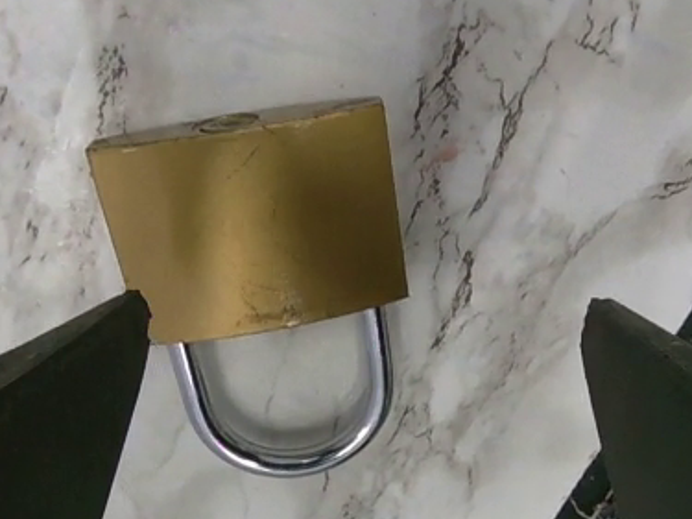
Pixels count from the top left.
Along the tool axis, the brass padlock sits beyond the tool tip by 2.4 cm.
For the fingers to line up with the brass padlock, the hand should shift 2.6 cm left.
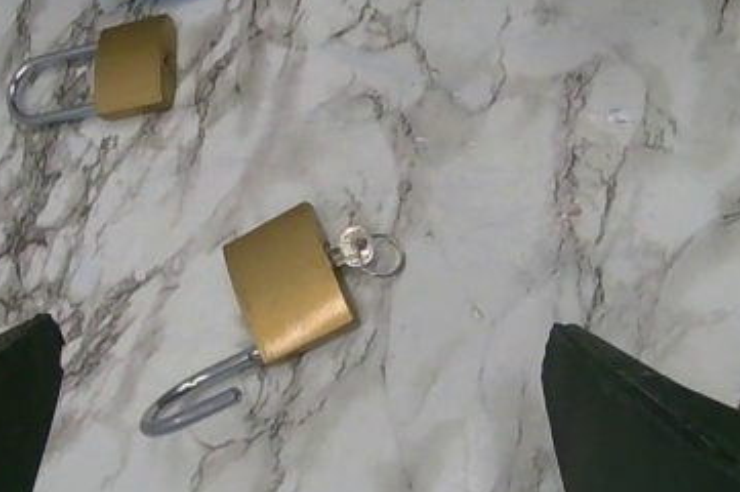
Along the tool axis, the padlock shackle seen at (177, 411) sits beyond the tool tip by 11.6 cm.
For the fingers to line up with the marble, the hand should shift 11.4 cm right.
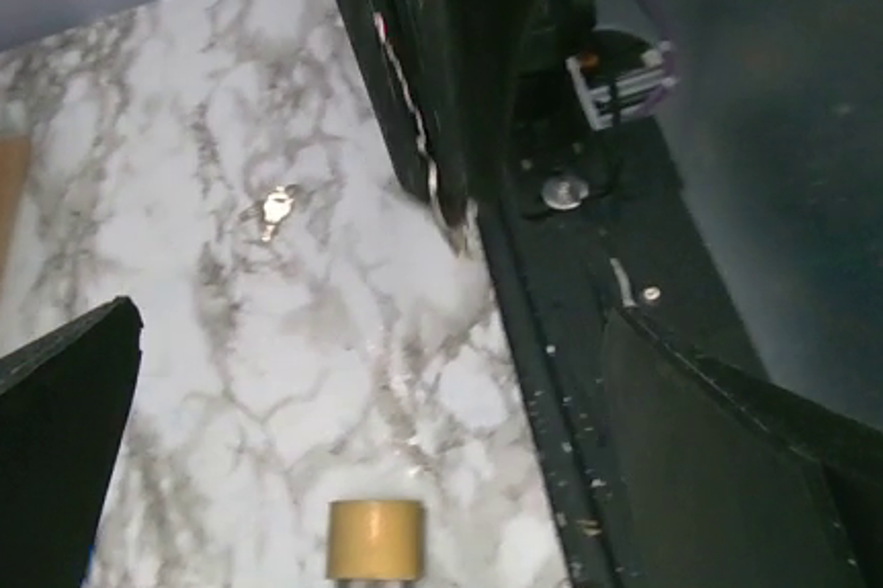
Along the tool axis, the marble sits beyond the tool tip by 20.2 cm.
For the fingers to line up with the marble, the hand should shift 4.9 cm left.
